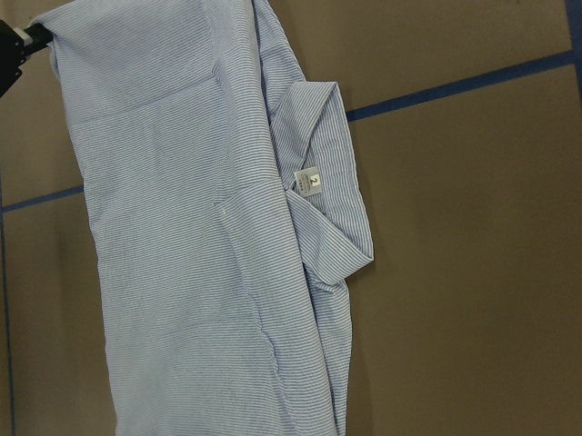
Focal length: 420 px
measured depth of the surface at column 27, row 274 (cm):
61.9
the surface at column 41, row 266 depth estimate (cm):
60.2
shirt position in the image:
column 182, row 228
